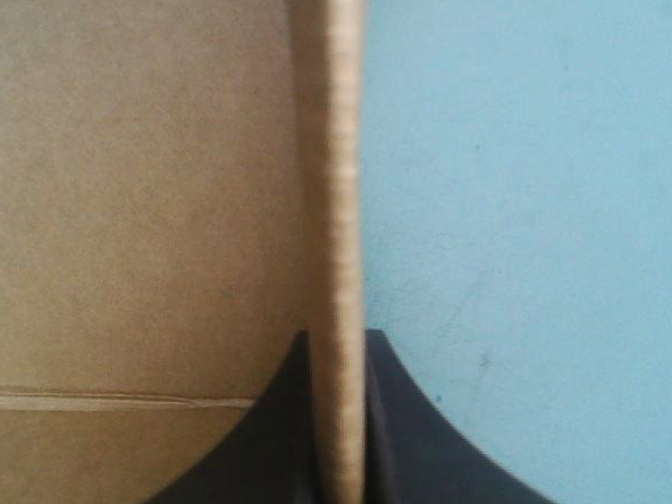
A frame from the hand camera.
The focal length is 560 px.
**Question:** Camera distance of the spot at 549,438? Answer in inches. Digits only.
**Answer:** 14.4

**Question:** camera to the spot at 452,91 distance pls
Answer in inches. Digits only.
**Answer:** 15.7

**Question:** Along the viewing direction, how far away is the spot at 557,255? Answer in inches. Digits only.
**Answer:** 15.1

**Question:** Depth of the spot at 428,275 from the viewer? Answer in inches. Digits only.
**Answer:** 15.0

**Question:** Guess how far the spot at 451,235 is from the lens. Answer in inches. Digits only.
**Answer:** 15.1

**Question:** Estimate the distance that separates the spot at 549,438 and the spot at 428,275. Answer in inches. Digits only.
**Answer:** 5.0

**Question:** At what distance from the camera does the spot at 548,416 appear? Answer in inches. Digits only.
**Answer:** 14.5

